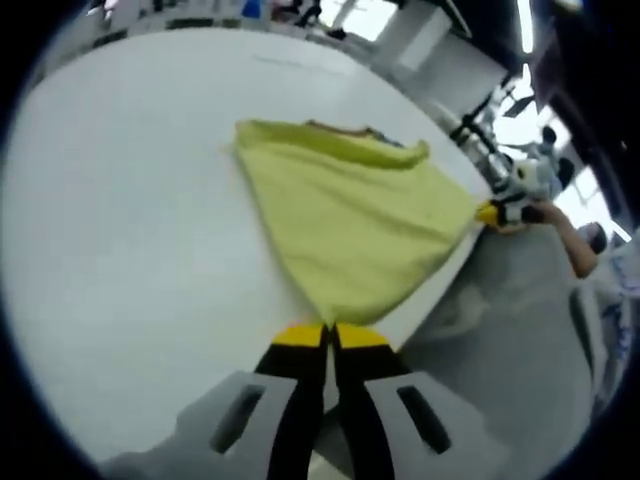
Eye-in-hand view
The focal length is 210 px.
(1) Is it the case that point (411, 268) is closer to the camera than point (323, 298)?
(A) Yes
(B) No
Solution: (B) No
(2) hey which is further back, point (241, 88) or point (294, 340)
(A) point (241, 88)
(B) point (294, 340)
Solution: (A) point (241, 88)
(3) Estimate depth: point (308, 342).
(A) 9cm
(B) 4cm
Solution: (A) 9cm
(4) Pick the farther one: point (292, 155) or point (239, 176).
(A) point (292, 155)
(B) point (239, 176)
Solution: (A) point (292, 155)
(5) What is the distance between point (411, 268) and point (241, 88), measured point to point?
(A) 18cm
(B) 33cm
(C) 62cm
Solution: (B) 33cm
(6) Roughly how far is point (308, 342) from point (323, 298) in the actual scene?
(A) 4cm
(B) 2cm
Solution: (A) 4cm
